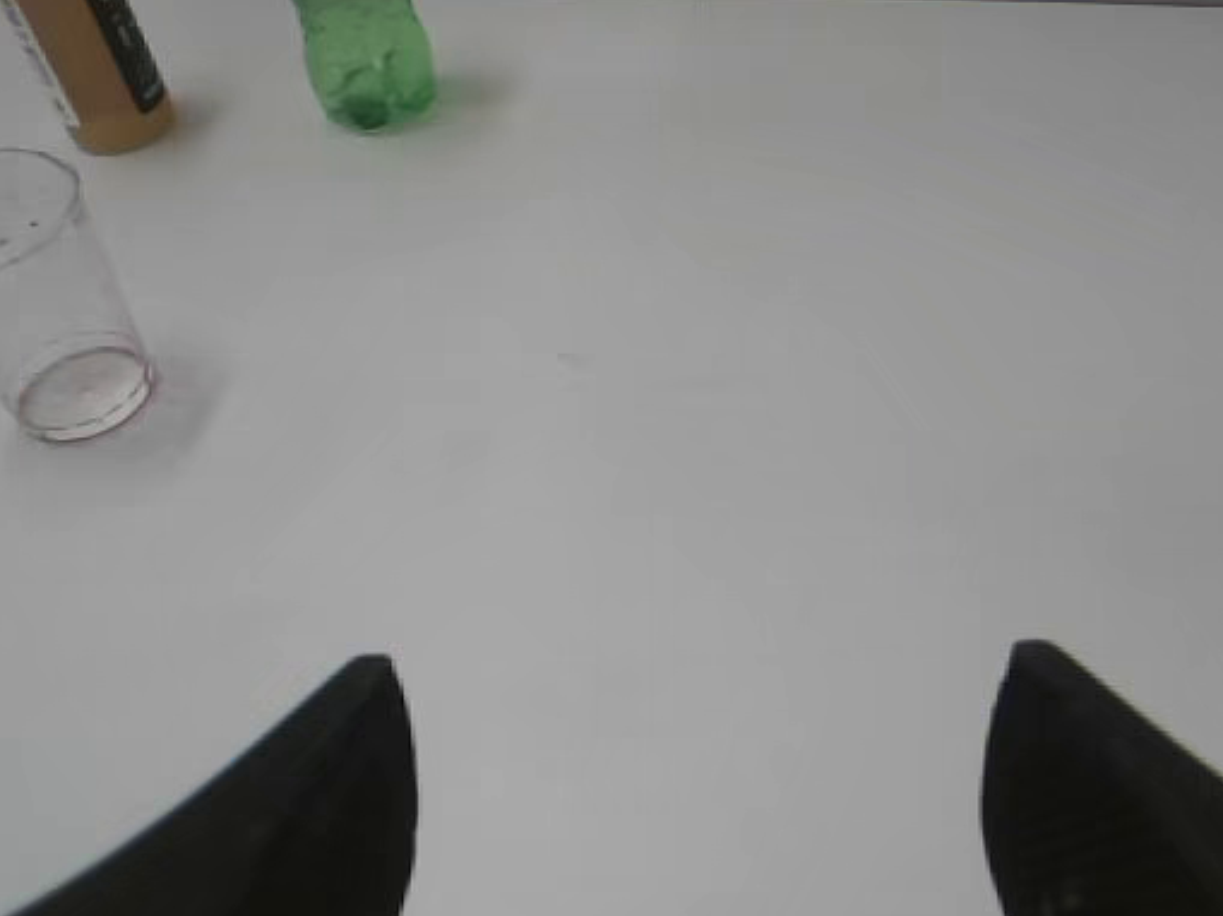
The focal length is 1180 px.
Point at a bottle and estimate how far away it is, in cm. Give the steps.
Location: (366, 42)
Opposite edges: (306, 55), (421, 27)
Span in the image = √((421 - 306)² + (55 - 27)²) = 118 px
True span ≈ 5.4 cm
Depth = focal length · true span / span in the image = 1180 · 5.4 / 118 = 54.0 cm
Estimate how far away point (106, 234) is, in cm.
53.4
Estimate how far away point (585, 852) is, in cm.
34.3
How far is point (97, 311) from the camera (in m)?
0.41
